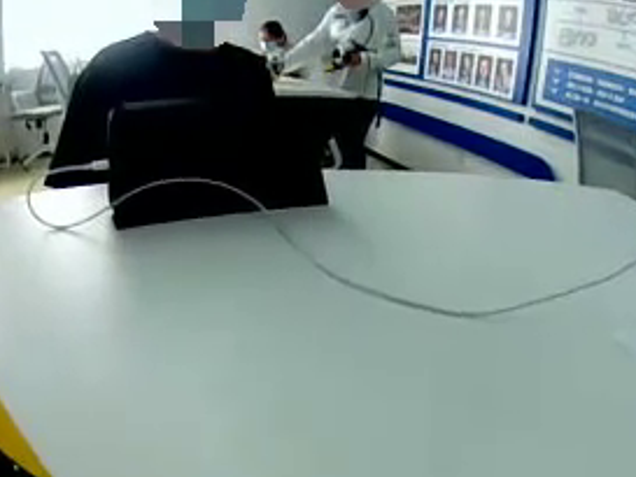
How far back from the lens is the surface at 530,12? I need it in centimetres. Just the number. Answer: 244.7
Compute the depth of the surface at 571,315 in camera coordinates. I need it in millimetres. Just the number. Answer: 360
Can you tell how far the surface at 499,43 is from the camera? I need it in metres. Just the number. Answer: 2.742
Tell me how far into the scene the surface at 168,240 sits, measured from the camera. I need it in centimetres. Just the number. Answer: 41.8
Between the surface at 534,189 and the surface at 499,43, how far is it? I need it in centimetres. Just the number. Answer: 241.7
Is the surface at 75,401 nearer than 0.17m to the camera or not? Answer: No
